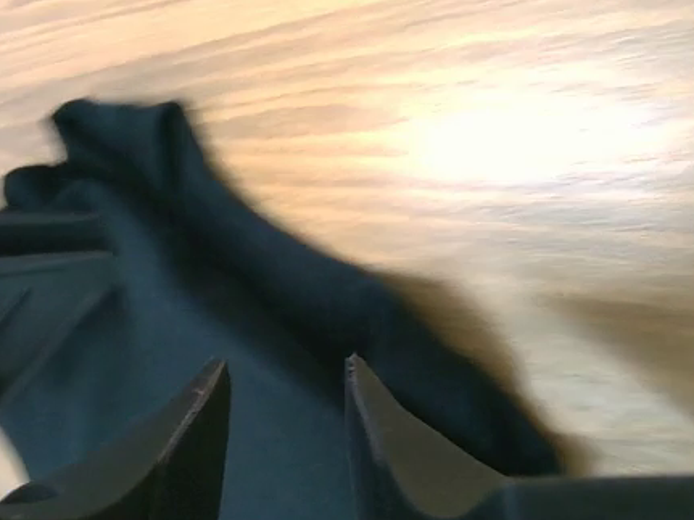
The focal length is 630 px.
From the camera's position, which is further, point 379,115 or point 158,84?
point 158,84

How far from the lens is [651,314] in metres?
0.145

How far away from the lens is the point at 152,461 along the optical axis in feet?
0.276

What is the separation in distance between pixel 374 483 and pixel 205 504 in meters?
0.041

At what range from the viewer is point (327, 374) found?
202 millimetres

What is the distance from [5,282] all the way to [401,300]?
13.9cm

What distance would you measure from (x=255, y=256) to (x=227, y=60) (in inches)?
2.76

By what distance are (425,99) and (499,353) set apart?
71 millimetres

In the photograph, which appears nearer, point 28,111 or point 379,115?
point 379,115

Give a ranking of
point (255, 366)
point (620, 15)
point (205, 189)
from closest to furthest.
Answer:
point (620, 15), point (255, 366), point (205, 189)

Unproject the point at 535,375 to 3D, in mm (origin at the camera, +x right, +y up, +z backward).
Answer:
(49, -30, -166)

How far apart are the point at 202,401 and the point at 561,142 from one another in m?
0.101

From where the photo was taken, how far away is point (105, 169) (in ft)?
0.857

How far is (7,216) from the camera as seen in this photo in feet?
0.779

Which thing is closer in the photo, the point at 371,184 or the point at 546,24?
the point at 546,24

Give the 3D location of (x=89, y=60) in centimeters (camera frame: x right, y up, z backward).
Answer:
(-11.9, 9.2, -28.7)

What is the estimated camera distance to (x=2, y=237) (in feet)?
0.769

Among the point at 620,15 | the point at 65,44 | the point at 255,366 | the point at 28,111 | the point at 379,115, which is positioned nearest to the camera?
the point at 620,15

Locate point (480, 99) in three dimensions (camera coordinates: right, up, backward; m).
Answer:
(0.034, 0.041, -0.163)

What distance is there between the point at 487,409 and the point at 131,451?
10.8 centimetres

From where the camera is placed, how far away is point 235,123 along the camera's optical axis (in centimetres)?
22.7

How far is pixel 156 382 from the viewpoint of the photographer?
0.245 metres

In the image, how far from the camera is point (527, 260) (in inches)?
6.40
